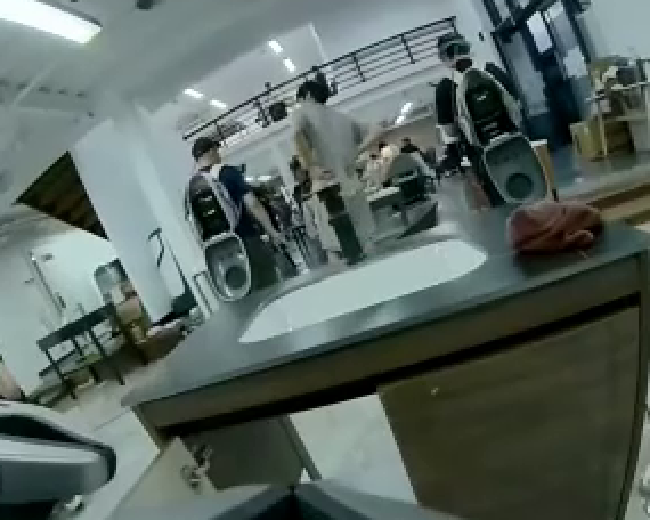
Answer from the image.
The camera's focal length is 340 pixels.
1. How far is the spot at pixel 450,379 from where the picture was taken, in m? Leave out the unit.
0.408
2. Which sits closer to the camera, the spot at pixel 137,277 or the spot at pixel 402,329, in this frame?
spot at pixel 402,329
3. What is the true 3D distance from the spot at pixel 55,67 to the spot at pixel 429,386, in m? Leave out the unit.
3.460
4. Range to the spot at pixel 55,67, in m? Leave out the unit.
2.265
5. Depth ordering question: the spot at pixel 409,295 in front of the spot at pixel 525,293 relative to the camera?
no
